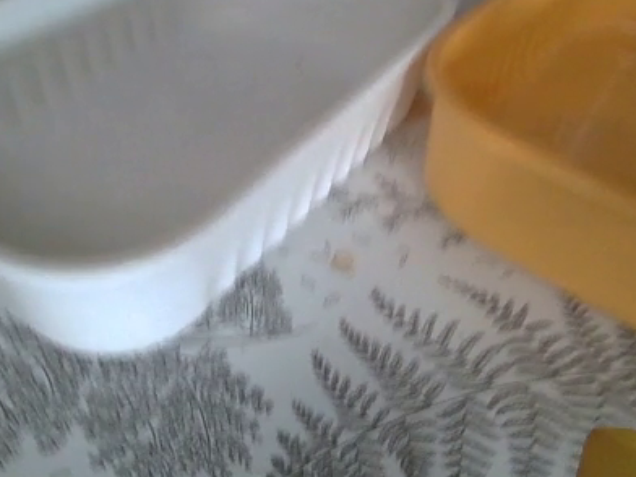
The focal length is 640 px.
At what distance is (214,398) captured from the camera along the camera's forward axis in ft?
0.706

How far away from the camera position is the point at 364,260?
0.263 metres

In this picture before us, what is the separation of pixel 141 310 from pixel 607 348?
0.171 m

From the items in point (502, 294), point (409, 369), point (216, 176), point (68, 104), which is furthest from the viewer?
point (68, 104)

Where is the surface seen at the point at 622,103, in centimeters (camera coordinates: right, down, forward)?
(16.2, -7.3, 35.3)

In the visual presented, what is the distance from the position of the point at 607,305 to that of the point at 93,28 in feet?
0.863

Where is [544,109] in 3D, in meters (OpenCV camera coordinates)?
(0.118, -0.068, 0.342)

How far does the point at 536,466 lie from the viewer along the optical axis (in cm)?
21.1

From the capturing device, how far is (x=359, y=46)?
35.4 centimetres

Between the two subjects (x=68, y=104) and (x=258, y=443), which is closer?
(x=258, y=443)

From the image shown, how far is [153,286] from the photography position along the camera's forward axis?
0.182 m

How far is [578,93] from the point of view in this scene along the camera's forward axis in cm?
35.5

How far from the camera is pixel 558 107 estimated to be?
1.129 feet

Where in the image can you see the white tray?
[141, 112]

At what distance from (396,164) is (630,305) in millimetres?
116

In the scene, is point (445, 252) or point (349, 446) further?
point (445, 252)

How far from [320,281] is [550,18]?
21.2 cm

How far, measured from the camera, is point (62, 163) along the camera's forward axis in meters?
0.278

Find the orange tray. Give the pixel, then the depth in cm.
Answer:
(610, 112), 34.5 cm
